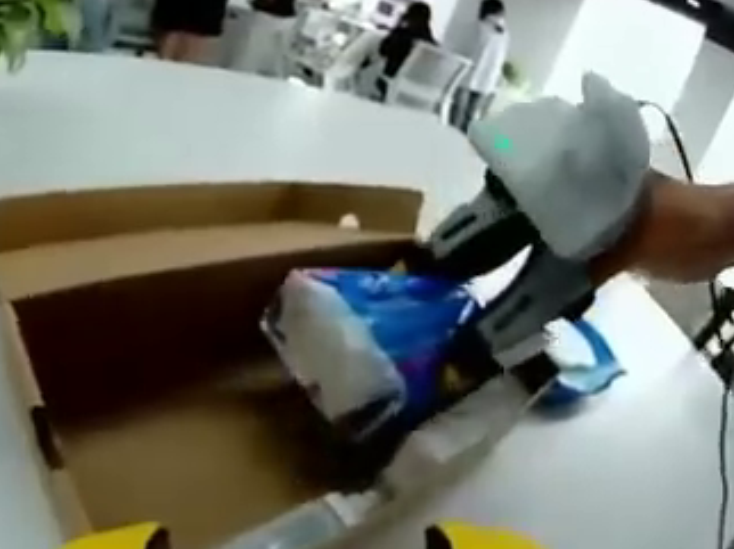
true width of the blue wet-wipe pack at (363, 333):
10.2 cm
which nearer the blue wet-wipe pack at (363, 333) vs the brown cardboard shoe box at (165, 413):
the blue wet-wipe pack
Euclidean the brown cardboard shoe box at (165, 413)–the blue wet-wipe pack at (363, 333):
12.6 cm
